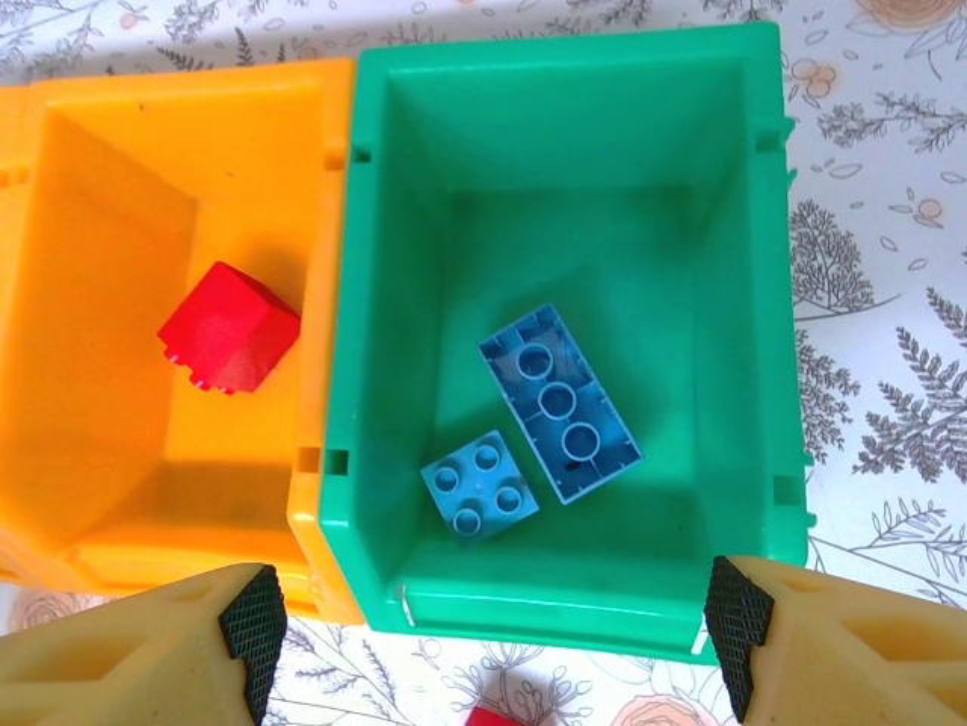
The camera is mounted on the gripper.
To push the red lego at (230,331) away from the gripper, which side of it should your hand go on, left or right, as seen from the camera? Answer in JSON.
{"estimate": "right"}
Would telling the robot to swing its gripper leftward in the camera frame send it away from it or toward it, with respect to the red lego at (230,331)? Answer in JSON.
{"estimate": "toward it"}
